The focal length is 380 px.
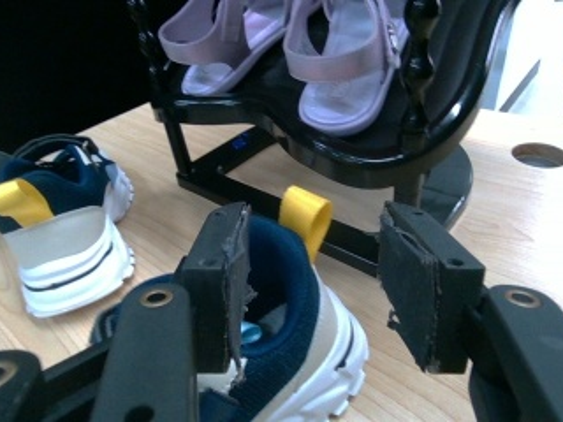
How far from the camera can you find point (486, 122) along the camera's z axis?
0.44m

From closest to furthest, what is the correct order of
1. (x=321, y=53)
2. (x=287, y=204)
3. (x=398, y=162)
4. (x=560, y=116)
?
(x=287, y=204) < (x=398, y=162) < (x=321, y=53) < (x=560, y=116)

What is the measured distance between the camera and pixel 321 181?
1.270 feet

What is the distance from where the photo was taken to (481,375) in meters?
0.07

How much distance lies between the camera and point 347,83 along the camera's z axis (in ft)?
0.80

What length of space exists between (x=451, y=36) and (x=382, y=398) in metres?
0.23

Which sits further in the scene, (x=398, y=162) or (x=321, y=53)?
(x=321, y=53)

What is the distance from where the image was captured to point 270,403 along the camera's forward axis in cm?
17.0

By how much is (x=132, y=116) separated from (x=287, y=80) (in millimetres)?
375

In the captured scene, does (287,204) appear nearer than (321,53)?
Yes

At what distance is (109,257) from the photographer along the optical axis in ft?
0.95

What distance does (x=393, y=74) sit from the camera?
0.804 ft

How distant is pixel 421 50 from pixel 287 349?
0.495 ft

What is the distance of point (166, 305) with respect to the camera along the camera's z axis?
0.220 ft

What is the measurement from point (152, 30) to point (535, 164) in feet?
1.25

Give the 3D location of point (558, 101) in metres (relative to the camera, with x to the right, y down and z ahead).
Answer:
(1.278, -0.508, 1.746)

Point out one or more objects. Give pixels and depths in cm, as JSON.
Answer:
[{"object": "navy heel collar", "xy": [289, 282], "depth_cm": 17.3}]

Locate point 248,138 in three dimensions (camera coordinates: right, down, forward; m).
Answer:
(-0.039, -0.087, 0.455)
